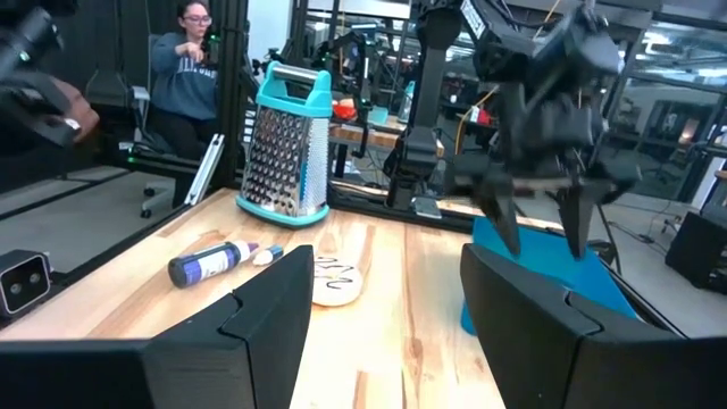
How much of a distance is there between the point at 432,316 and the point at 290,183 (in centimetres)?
30.2

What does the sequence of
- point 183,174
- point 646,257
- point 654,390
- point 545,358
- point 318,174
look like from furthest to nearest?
point 646,257 → point 183,174 → point 318,174 → point 545,358 → point 654,390

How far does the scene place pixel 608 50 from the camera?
34.0 cm

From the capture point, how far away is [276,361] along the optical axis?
72 mm

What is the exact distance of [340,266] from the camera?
1.568ft

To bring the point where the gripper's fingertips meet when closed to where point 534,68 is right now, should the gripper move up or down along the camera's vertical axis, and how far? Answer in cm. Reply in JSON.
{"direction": "up", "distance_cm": 15.8}

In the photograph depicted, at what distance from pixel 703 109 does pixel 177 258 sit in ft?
19.200

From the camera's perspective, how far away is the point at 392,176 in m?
0.723

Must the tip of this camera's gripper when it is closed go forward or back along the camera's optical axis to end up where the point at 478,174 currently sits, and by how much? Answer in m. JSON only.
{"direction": "forward", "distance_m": 0.260}

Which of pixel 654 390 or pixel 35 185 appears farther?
pixel 35 185

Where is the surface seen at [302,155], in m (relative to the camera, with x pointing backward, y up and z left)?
(-0.589, 0.075, 0.093)

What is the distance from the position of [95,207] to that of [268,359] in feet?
9.605

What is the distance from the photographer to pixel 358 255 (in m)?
0.573

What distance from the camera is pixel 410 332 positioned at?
42.0cm

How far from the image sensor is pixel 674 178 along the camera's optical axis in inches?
179.67

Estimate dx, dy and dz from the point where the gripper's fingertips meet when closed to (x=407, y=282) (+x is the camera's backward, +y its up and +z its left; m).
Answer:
(-0.415, -0.095, -0.054)

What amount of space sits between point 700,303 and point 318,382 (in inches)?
126.89

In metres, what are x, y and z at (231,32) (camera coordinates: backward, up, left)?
(-0.651, 0.301, 0.231)

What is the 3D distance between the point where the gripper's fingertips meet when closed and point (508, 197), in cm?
28.7

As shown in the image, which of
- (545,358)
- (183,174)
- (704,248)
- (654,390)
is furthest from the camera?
(704,248)

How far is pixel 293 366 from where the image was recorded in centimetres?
8.5

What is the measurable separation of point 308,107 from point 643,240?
412.6 centimetres

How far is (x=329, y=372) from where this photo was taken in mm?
346

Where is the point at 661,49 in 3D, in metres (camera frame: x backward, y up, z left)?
(-4.325, 1.805, -3.558)

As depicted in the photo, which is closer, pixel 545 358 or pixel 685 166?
pixel 545 358

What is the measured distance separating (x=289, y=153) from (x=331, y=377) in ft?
1.169

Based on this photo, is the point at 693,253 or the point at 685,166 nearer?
the point at 693,253
